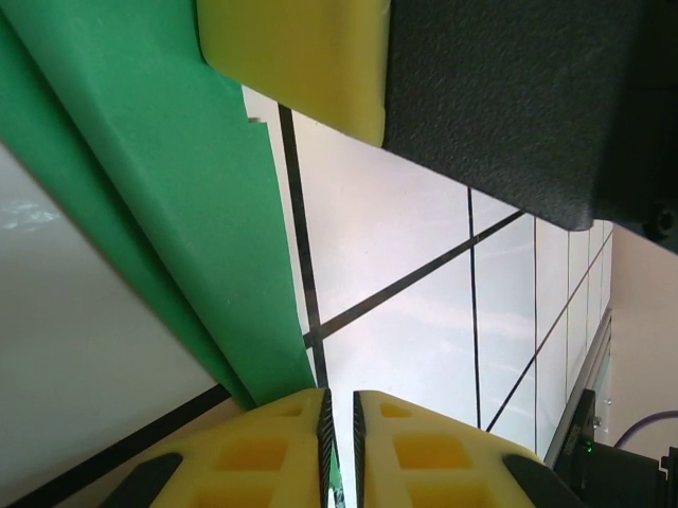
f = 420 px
Is the spot at x=351, y=237 more remote from the camera than the spot at x=222, y=185? Answer yes or no. Yes
How far from the camera would you say the spot at x=421, y=220 is, in m? 0.142
Say the depth of the spot at x=283, y=446. Use m. 0.070
Between the spot at x=376, y=292 and the spot at x=196, y=176, which is nearer the lens? spot at x=196, y=176
Straight-line distance, the spot at x=376, y=292 to the spot at x=421, y=220, in m? 0.034
From where this photo was taken, how far away is the spot at x=73, y=74, in m? 0.057
